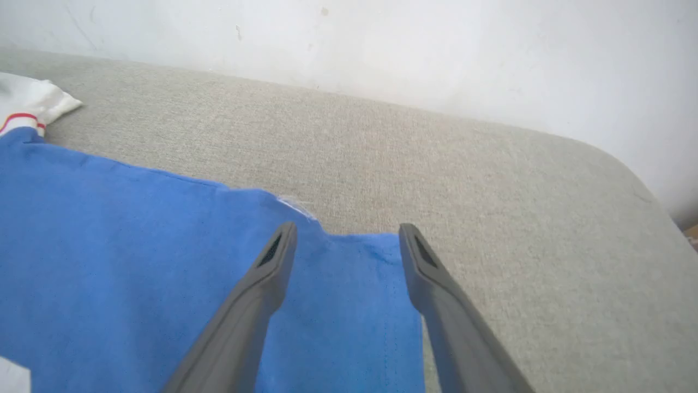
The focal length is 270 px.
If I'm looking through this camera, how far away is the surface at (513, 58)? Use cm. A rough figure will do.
39
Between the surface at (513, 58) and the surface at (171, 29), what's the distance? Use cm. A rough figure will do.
52
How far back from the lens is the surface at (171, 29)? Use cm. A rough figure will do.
40
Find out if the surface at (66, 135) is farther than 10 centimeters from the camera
Yes.
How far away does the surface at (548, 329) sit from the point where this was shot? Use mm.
161
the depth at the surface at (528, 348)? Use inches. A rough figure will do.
6
